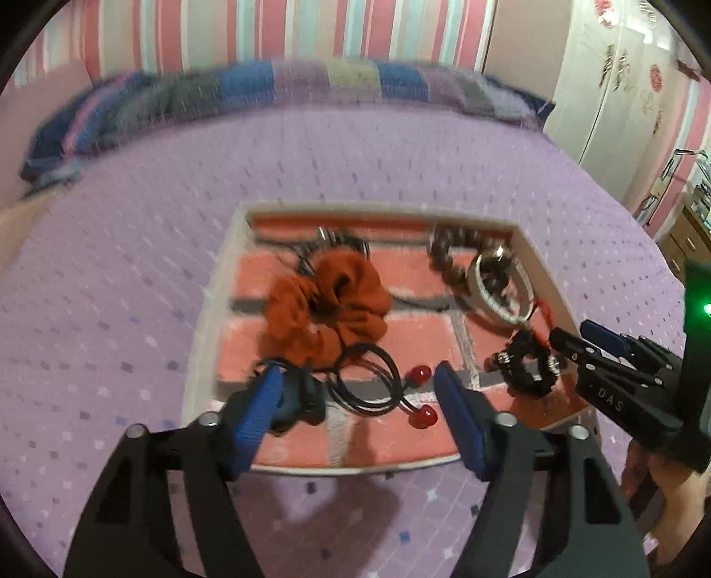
Report the depth value at point column 361, row 351. Report lengths in metres. -> 0.200 meters.
How do point column 551, row 229 and point column 337, row 218 compare, which is closer to the camera? -> Point column 337, row 218.
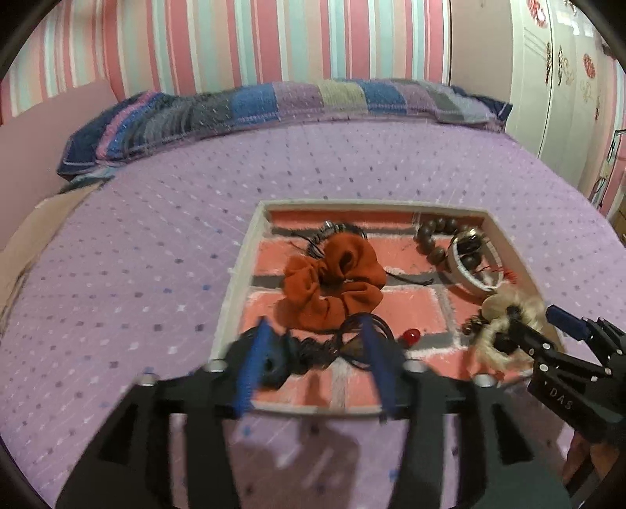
Report the depth value at point column 136, row 214. Report lengths in metres. -> 0.395 meters.
How do point column 407, row 291 and point column 276, row 81 compare, which is closer to the camera? -> Point column 407, row 291.
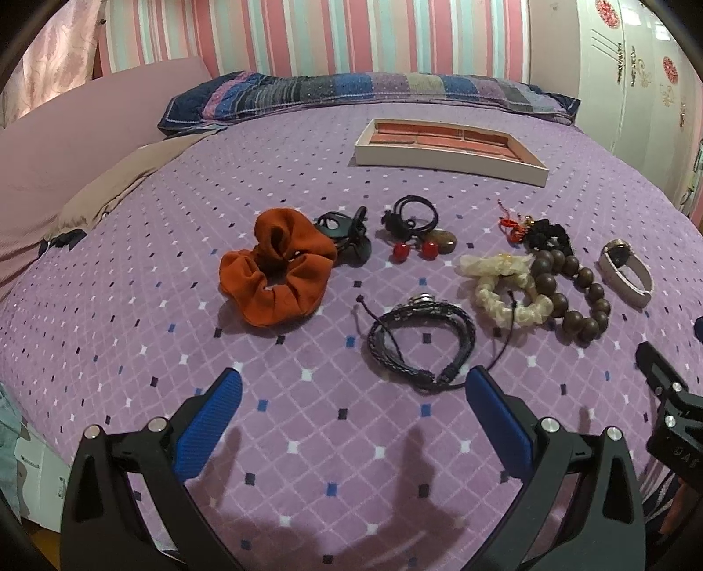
Report the depth value at point column 396, row 512. Report lengths in metres. -> 0.112 meters.
How do point column 277, row 514 and point column 222, row 457 compare, which is closer to the camera? -> Point column 277, row 514.
